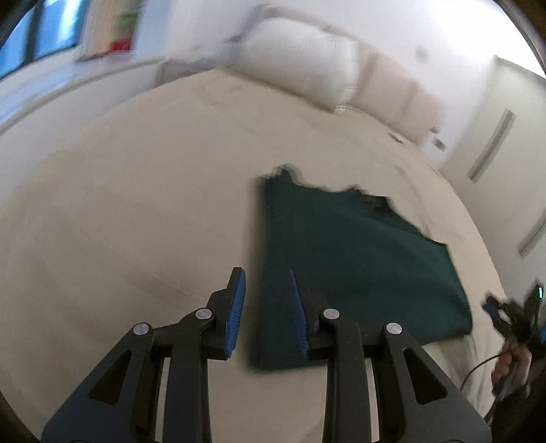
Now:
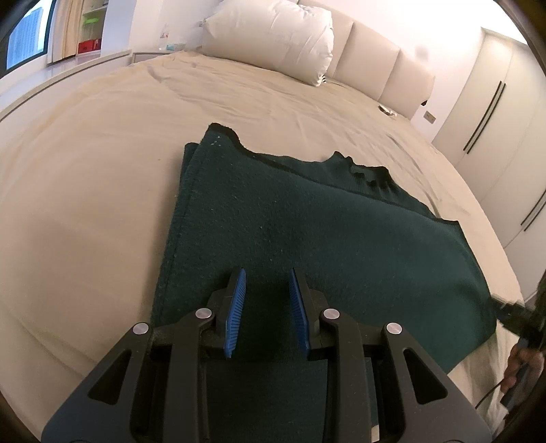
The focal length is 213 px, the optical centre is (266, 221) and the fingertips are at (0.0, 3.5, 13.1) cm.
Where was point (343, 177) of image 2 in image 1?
[349, 201]
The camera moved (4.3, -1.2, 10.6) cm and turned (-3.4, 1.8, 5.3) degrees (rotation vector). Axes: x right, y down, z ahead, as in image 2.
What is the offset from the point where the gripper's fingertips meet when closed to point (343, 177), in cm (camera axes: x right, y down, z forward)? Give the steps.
In image 1: (349, 201)
Lens distortion: small
Corrected for the turn = (349, 201) rotated by (3.4, -1.8, -5.3) degrees = (339, 181)
Shift in x = 339 - 343 = -4 px, too small to triangulate
Depth by eye ≈ 25.4 cm
Right of the camera ≈ 9.7 cm
Down from the camera ≈ -5.6 cm
Offset = (right, down, depth) - fingertips = (9.7, -5.6, 25.4) - (0.0, 3.5, 13.1) = (9.7, -9.1, 12.3) cm
Is that point where the fingertips would close? no
